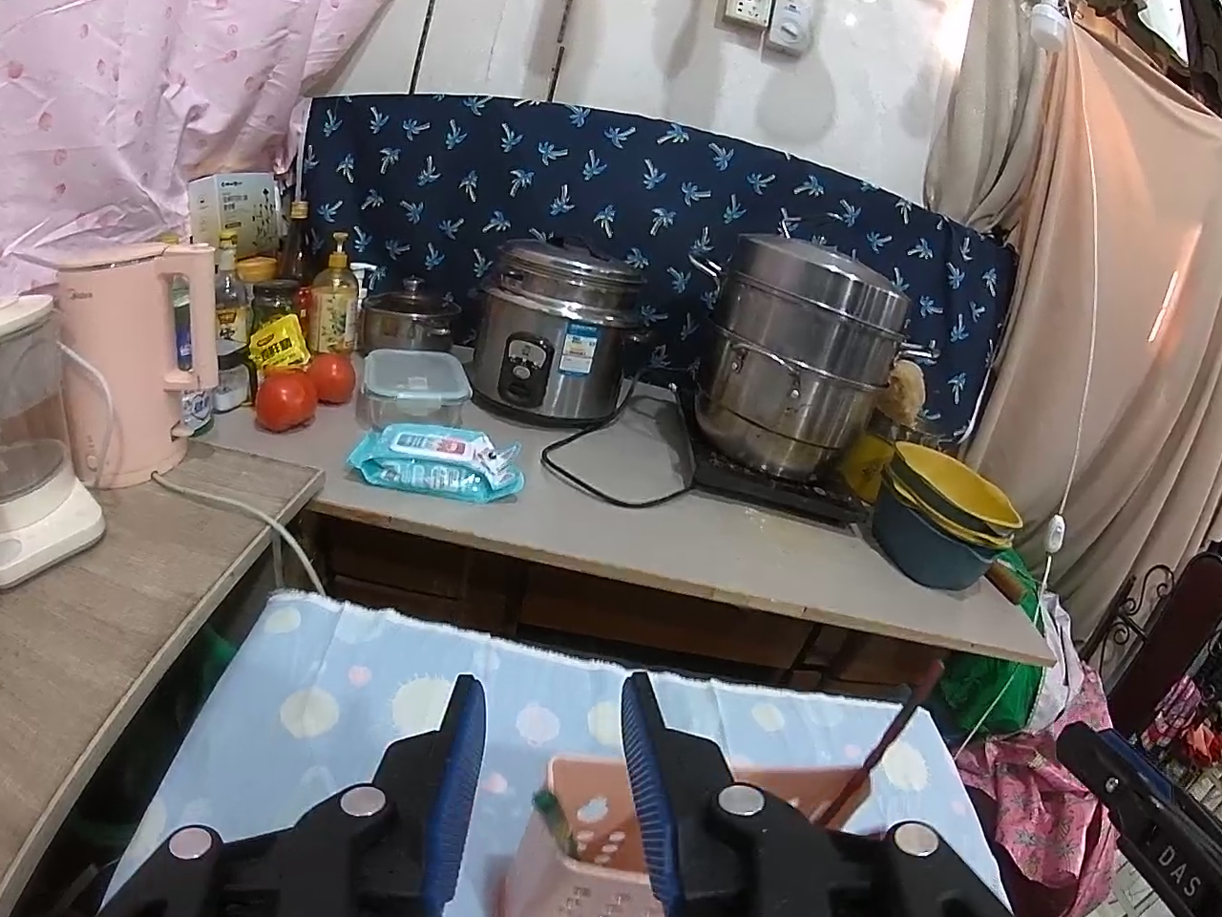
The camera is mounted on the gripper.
the pink kettle near [126, 361] depth	0.448 meters
the rice cooker near [556, 342] width estimate	0.238 meters
farther object (the dark red chopstick near [883, 746] | the steel steamer pot near [804, 371])	the steel steamer pot
greater camera distance (the pink perforated utensil basket near [599, 901], the grey counter near [646, 538])	the grey counter
closer to viewer the sun-patterned blue cloth near [360, 681] vs the rice cooker near [556, 342]	the sun-patterned blue cloth
